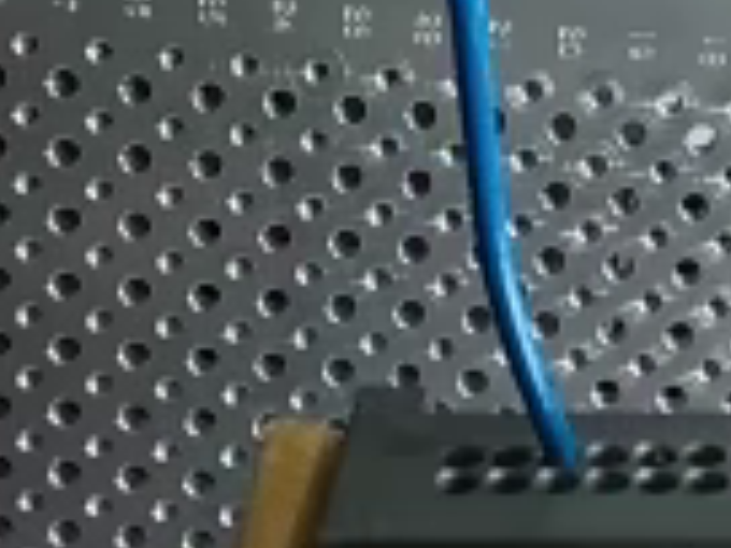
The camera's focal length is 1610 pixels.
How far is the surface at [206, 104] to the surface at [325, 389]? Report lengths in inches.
4 inches
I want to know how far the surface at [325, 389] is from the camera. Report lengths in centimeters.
49 centimeters
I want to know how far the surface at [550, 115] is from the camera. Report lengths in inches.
18 inches
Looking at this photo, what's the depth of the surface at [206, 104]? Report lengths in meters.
0.47 meters
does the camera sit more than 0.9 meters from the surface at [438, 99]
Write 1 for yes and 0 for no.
0
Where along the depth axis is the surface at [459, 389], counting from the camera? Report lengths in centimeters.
48 centimeters
